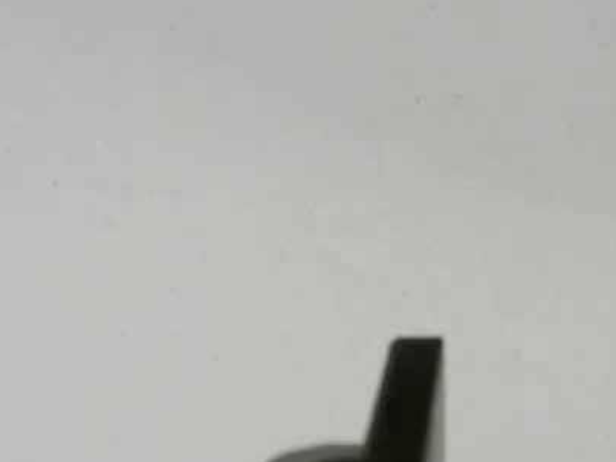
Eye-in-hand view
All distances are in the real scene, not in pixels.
1. dist the spot at pixel 355,103 to the spot at pixel 387,48?
They're about 2.2 cm apart.
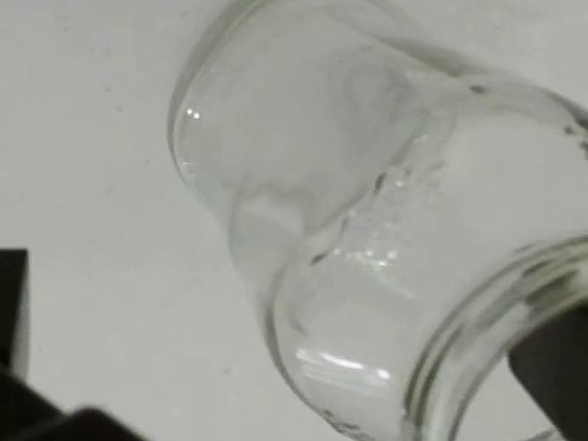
2. dist the spot at pixel 392,305 to the spot at pixel 11,343?
They're about 8.0 cm apart.
